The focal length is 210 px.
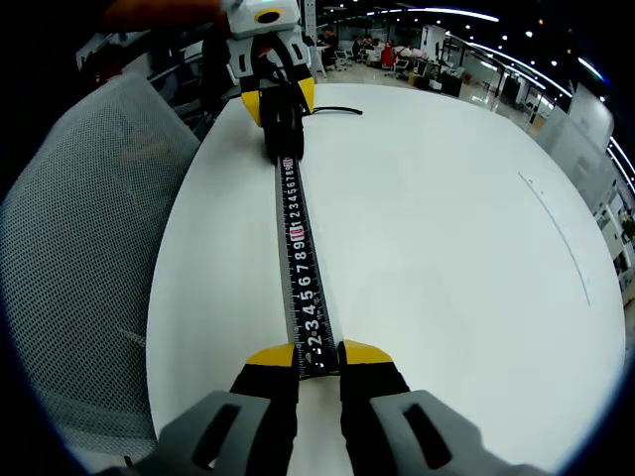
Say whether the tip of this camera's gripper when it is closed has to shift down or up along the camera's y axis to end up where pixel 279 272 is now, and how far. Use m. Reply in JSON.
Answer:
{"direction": "up", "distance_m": 0.041}

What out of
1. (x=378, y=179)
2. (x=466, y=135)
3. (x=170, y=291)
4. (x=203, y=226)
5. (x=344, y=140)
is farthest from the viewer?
(x=466, y=135)

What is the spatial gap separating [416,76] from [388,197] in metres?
4.48

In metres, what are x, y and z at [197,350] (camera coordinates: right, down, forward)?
(-0.092, 0.079, 0.123)

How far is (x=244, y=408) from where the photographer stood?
0.167 feet

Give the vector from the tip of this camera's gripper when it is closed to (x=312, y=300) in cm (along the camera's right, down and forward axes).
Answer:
(-1.0, -2.6, 0.4)

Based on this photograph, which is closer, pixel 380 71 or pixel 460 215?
pixel 460 215

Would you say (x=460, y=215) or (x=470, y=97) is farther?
(x=470, y=97)

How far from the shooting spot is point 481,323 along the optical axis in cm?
12.9

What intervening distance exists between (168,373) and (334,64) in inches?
214.53

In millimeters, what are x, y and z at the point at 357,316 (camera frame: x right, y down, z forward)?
(25, 50, 140)

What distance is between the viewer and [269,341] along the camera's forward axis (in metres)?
0.13

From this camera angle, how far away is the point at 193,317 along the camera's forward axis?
0.14 meters

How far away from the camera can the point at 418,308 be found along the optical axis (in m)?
0.14

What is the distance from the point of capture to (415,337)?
0.13 metres

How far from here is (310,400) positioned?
4.23 inches

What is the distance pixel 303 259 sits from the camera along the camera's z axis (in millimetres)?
148

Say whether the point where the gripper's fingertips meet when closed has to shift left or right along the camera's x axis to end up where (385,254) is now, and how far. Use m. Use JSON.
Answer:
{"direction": "right", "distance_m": 0.048}

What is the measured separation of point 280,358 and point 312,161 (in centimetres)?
21.6

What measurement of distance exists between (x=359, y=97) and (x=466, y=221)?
1.259 feet

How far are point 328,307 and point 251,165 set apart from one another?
0.645 feet

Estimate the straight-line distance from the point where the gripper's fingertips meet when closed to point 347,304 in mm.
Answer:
31

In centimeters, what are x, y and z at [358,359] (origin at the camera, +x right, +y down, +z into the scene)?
(1.8, 5.4, 8.8)

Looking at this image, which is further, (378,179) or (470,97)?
(470,97)

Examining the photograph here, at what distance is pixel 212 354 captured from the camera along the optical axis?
0.12m

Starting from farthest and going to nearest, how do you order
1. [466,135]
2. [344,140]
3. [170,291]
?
[466,135] > [344,140] > [170,291]

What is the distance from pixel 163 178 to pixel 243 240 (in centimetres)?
17.5
